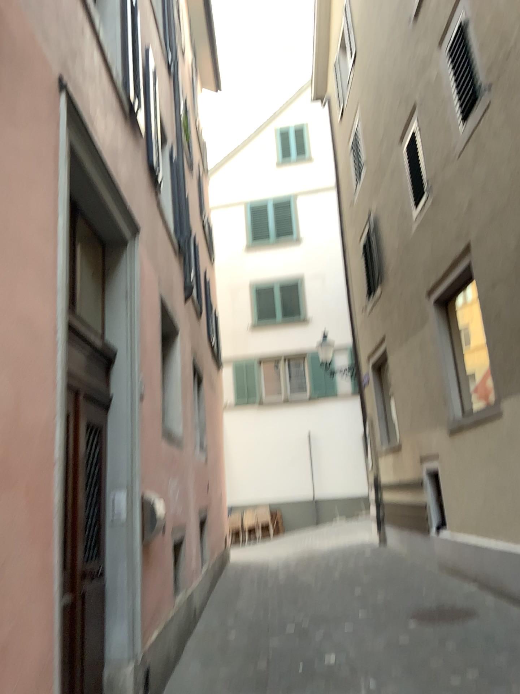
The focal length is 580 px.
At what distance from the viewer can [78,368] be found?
3316mm

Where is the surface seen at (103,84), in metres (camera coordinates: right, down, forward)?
(-1.04, -1.71, 3.82)

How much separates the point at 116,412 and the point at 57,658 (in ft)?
5.97

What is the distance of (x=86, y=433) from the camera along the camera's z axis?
3.54 metres

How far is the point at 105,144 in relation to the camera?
3707mm

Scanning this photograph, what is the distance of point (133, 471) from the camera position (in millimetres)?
3916

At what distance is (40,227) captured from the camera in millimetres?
2490

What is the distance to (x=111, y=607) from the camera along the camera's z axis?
3479 mm

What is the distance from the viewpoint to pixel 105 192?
372cm

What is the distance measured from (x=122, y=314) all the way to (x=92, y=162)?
3.89ft

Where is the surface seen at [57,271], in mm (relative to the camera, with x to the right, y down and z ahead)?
(-919, -333, 2617)

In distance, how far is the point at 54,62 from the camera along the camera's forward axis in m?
2.83

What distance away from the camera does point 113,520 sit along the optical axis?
12.0ft

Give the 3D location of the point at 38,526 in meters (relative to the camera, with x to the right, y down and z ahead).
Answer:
(-0.85, 0.69, 2.21)

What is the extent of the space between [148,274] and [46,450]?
2776 millimetres
